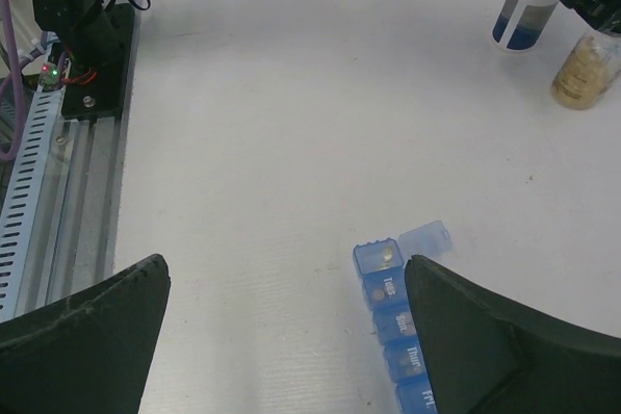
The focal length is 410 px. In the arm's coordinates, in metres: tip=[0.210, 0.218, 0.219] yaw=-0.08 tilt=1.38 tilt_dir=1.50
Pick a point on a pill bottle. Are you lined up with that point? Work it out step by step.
Pill bottle: at (529, 5)
Where the gripper would land if lowered straight down: (305, 357)
Error right in the image: about 0.243 m
Error up in the image: about 0.339 m
Image right, in the arm's axes = (cos(yaw), sin(yaw)) = (cos(-0.08), sin(-0.08)) = (0.997, -0.080)
Image up, in the arm's axes = (-sin(yaw), cos(yaw)) = (0.080, 0.997)
Move = error right * image right + error up * image up = 0.243 * (0.997, -0.080) + 0.339 * (0.080, 0.997) = (0.269, 0.319) m
Goal = tip + move = (0.210, 0.218) + (0.269, 0.319) = (0.479, 0.537) m
Length of the move = sqrt(0.269^2 + 0.319^2) = 0.417 m
Lined up (within 0.02 m)? 0.417 >= 0.02, so no
